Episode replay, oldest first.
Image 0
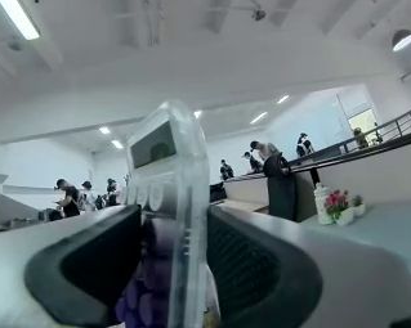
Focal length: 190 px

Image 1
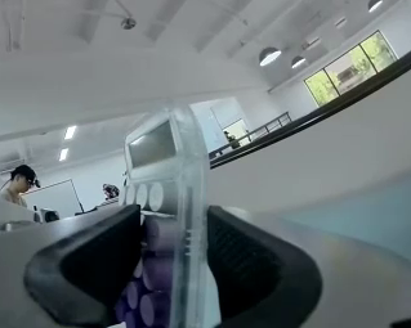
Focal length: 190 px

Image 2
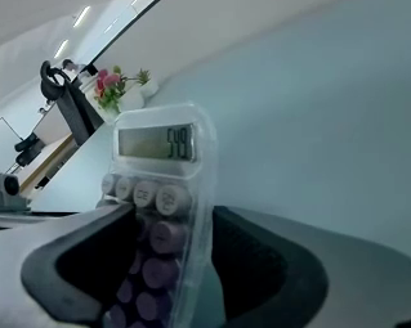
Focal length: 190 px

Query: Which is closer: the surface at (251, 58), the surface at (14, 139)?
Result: Looks like the surface at (251, 58).
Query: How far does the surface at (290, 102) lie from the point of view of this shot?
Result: About 0.23 m from the camera.
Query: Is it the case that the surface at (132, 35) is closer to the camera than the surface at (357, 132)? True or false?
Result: false
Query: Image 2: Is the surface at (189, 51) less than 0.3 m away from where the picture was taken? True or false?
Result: false
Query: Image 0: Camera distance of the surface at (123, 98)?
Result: Estimated at 2.48 m.
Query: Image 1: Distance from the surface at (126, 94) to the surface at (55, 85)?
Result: Around 1.08 m.
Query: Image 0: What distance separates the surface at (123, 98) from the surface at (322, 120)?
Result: That's roughly 5.37 m.
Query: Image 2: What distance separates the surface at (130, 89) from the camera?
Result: 0.48 m from the camera.
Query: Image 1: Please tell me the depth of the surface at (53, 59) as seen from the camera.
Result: 1.93 m or so.
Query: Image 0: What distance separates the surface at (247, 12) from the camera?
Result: Its depth is about 2.63 m.
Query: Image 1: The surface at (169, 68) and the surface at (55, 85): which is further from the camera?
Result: The surface at (169, 68) lies farther out.
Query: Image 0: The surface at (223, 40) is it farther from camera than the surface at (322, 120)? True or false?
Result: false
